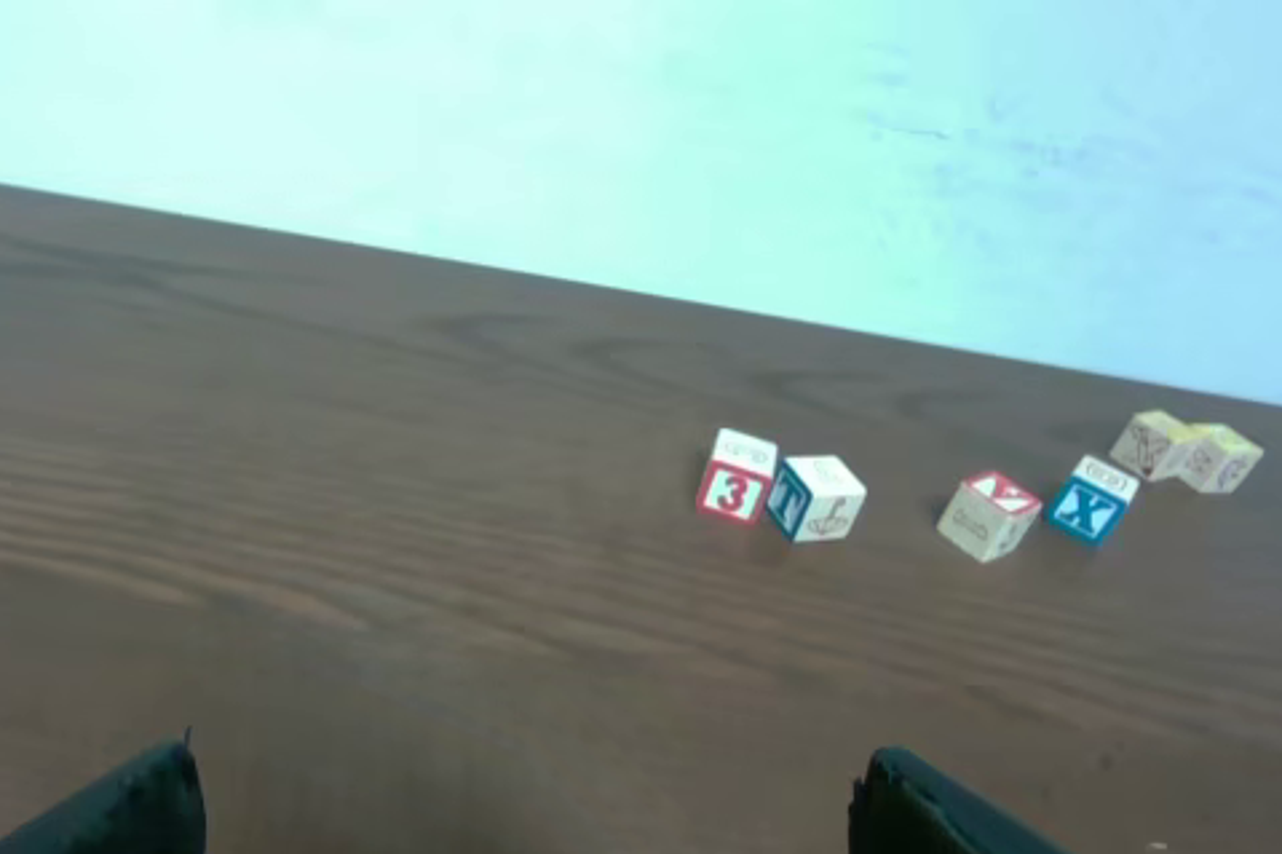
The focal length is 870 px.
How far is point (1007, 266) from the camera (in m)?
0.590
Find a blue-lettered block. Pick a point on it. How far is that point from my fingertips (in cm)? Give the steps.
Where the fingertips would meet: pixel (522, 792), depth ≈ 9.5 cm
Blue-lettered block: pixel (1087, 509), depth ≈ 44.6 cm
Forward = object depth − fingertip depth = 44.6 − 9.5 = 35.1 cm
Right of the fingertips ≈ 28.9 cm
Down from the fingertips ≈ -2.1 cm
Total distance = √(forward² + right² + down²) = √(35.1² + 28.9² + (-2.1)²) = 45.5 cm
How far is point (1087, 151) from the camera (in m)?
0.545
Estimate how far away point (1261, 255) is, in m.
0.581
